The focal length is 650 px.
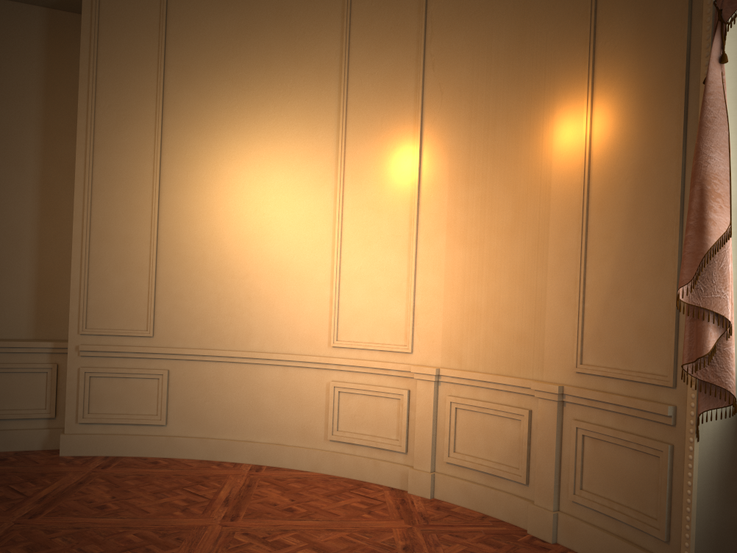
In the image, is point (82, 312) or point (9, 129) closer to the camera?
point (82, 312)

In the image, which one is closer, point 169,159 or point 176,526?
point 176,526

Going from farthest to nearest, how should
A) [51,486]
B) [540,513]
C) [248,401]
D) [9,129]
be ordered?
[9,129] → [248,401] → [51,486] → [540,513]

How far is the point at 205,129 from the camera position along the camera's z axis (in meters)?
5.40

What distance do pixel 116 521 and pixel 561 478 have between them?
2.55 metres

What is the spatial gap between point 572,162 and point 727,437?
5.51 feet

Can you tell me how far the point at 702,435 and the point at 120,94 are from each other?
4.86m

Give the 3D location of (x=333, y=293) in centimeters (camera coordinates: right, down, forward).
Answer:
(-26, 13, 498)

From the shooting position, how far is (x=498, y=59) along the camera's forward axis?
4.24 meters

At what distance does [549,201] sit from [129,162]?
342 centimetres

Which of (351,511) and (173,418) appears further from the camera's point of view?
(173,418)

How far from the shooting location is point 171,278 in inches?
211

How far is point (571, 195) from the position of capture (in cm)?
369

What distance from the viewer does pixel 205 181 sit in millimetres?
5379

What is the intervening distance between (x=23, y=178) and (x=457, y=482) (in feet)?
14.4

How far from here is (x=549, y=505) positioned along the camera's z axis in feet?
11.8

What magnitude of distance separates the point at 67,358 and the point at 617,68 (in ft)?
15.4

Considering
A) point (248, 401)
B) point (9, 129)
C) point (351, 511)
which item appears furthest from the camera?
point (9, 129)

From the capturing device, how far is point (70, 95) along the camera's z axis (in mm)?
5859

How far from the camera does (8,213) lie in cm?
566

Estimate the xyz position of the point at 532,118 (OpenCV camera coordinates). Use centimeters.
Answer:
(100, -96, 398)

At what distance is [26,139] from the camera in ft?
18.8

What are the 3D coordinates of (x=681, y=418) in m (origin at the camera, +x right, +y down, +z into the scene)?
(1.42, 0.64, 2.87)
